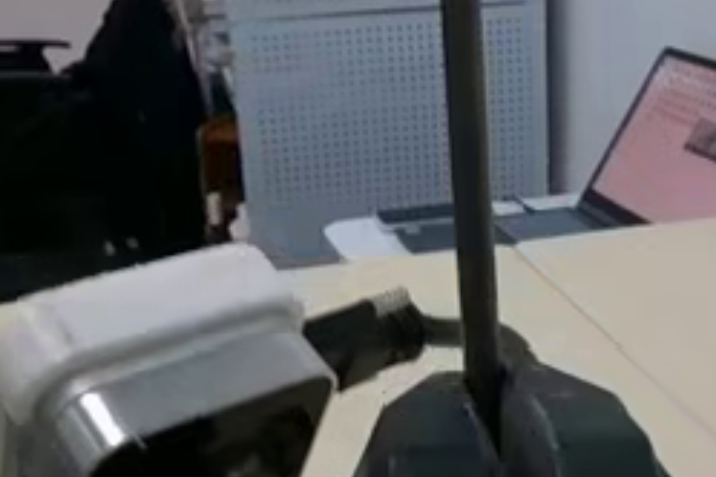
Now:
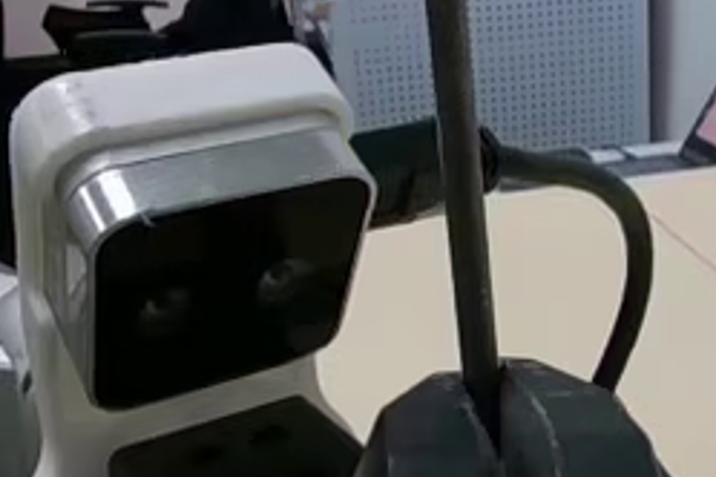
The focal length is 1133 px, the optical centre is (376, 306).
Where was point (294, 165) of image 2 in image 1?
moved
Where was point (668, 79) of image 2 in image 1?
[565, 132]
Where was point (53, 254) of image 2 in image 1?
moved
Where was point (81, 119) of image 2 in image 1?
moved
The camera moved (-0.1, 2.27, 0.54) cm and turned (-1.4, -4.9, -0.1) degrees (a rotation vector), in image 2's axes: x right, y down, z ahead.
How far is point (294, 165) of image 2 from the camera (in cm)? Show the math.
In image 1: it moved, so can't triangulate
Depth by eye: about 14.5 cm
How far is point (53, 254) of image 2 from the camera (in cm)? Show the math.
In image 1: it moved, so can't triangulate
Depth by eye: about 14.7 cm
